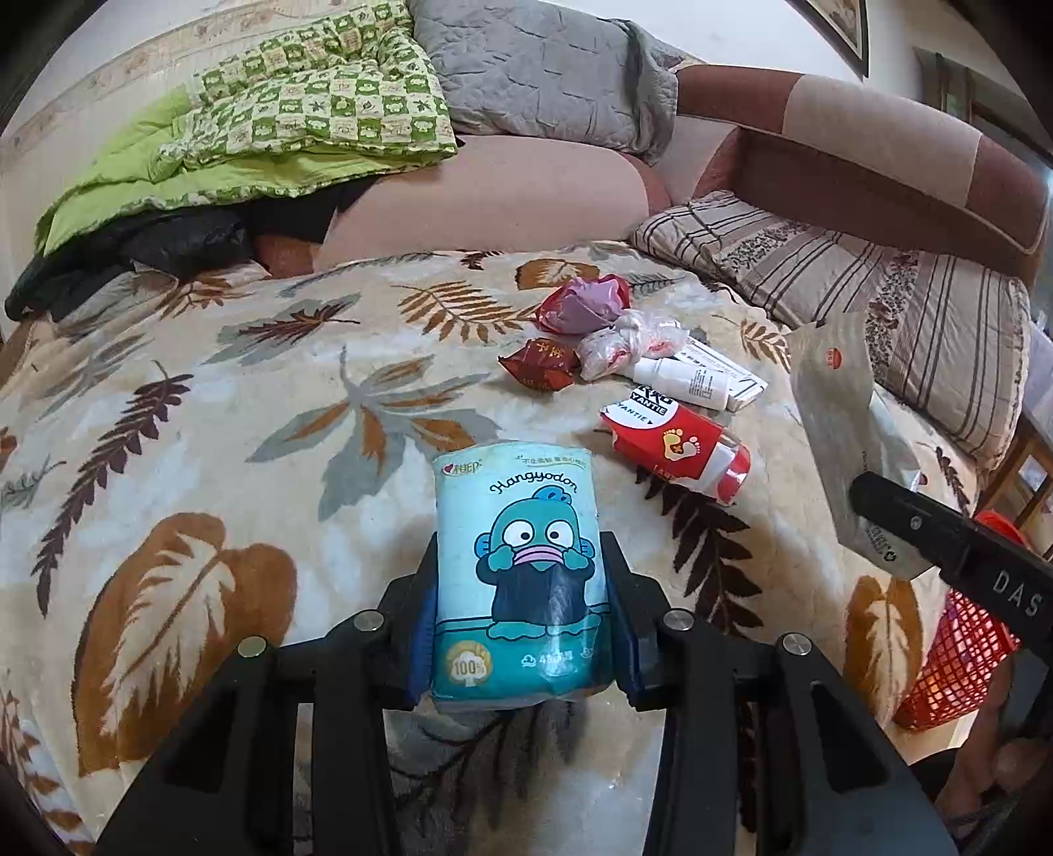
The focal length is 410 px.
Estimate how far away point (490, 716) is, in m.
0.12
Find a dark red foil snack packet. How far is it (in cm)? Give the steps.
Pixel: (546, 363)
Edge pixels: (528, 341), (556, 391)
Apparent span = √((556 - 528)² + (391 - 341)²) = 57 px
Actual span ≈ 4.0 cm
Depth = focal length × actual span / apparent span = 410 × 4.0 / 57 = 28.8 cm
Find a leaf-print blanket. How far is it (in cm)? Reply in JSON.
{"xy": [217, 453], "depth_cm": 19.4}
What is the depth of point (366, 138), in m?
0.42
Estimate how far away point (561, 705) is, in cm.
12.3
